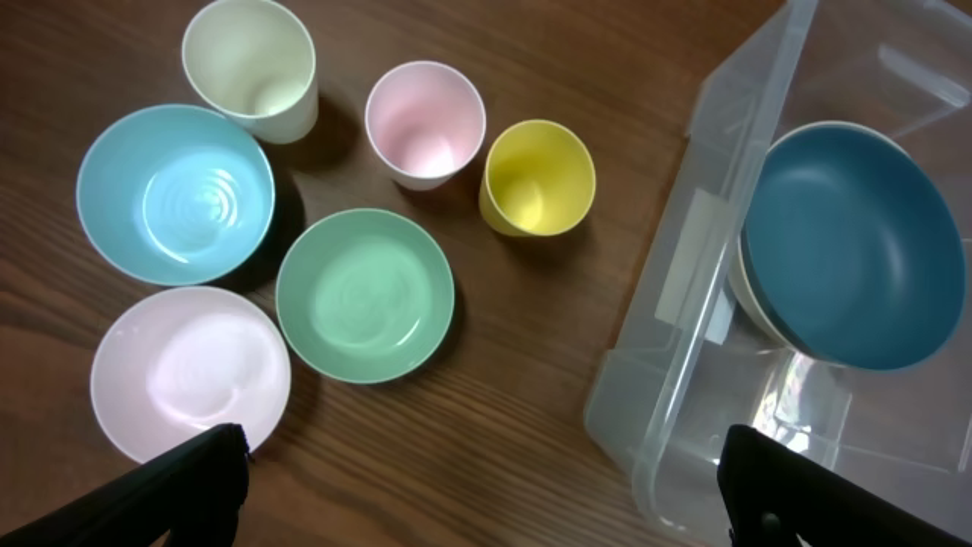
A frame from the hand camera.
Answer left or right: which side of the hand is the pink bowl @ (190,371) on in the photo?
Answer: left
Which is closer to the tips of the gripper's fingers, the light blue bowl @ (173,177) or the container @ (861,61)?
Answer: the light blue bowl
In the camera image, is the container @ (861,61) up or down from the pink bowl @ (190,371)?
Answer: up
